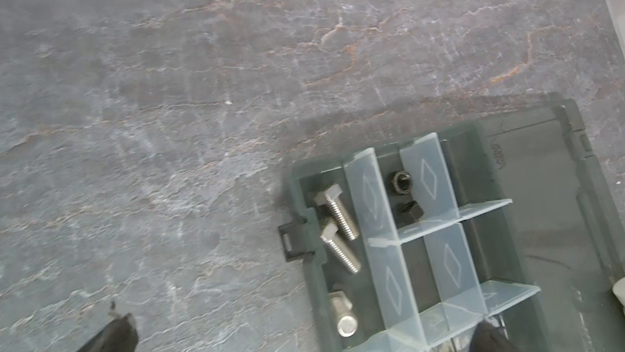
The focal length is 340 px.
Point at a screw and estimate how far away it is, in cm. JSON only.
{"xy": [328, 197], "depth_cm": 27.7}
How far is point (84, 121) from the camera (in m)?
0.256
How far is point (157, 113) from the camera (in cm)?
27.3
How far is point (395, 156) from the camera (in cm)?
32.6
